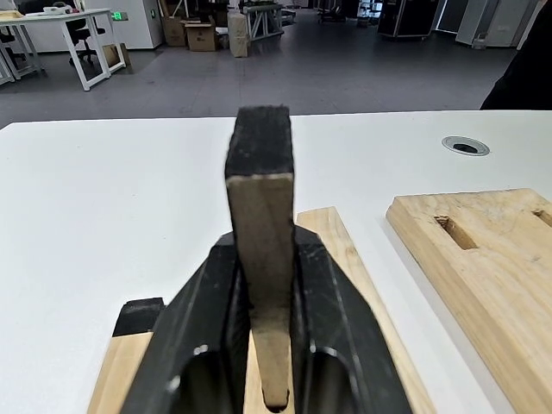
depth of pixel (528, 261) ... 0.163 m
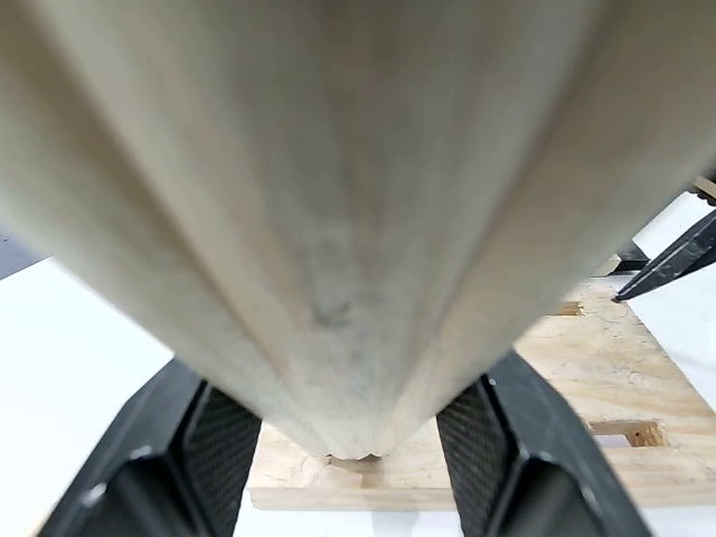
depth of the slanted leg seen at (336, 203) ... 0.041 m
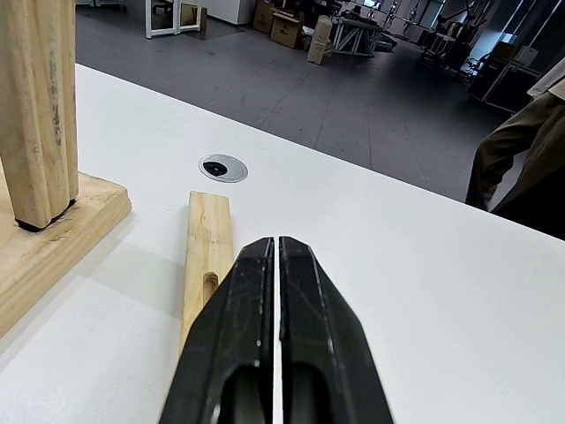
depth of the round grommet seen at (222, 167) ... 0.327 m
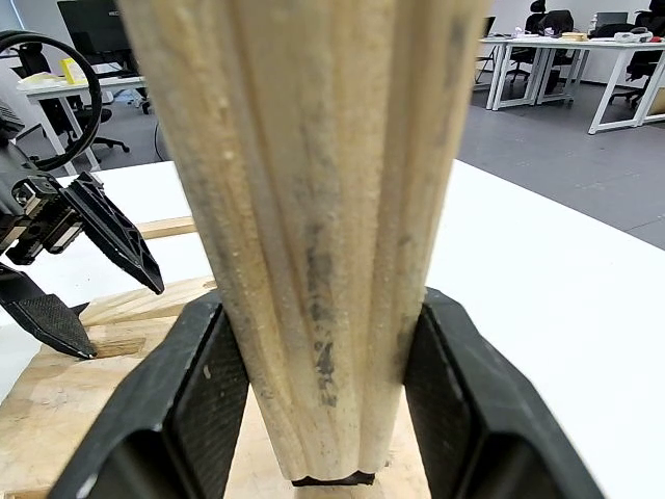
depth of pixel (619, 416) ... 0.175 m
